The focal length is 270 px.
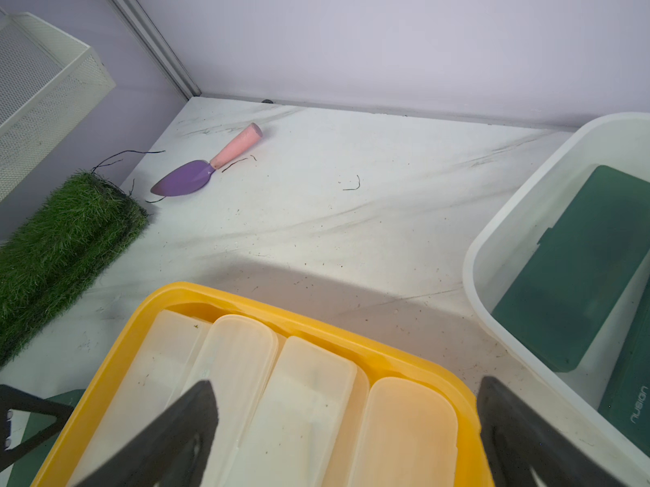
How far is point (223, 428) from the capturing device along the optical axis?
0.246 m

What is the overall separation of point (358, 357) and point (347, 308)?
8.0 centimetres

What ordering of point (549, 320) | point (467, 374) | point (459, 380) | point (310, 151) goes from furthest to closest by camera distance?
point (310, 151) > point (467, 374) > point (549, 320) > point (459, 380)

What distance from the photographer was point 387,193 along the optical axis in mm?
364

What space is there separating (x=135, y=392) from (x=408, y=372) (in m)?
0.263

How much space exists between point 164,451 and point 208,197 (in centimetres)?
43.6

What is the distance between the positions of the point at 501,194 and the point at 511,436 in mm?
307

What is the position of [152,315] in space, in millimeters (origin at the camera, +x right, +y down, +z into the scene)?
(-186, 72, 311)

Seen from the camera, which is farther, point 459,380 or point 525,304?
point 525,304

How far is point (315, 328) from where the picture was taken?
24.1cm

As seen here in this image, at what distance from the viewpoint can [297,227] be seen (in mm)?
384

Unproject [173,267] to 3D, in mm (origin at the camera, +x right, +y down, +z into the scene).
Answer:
(-222, 32, 420)

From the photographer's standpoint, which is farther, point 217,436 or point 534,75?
point 534,75

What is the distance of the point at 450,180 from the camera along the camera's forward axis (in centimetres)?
34.3

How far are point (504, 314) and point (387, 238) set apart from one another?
145 mm

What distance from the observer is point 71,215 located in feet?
1.397

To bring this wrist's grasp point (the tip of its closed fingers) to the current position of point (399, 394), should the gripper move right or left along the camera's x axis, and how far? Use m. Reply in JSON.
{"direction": "right", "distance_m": 0.057}

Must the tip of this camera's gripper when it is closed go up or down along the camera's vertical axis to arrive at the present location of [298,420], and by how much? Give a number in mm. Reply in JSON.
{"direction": "down", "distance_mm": 85}

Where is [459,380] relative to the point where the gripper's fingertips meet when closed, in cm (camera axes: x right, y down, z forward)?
(9.0, 4.3, 9.6)

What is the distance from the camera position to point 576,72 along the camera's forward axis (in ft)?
0.971

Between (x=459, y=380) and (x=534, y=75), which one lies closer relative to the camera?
(x=459, y=380)

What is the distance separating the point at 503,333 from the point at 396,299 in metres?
0.118

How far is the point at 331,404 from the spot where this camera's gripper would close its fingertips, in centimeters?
14.9

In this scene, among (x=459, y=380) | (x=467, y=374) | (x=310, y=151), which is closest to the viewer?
(x=459, y=380)

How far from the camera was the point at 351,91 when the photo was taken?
46.7cm

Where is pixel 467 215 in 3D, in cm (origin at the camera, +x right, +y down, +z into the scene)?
(17.1, -3.1, 31.6)

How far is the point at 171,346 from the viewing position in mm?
294
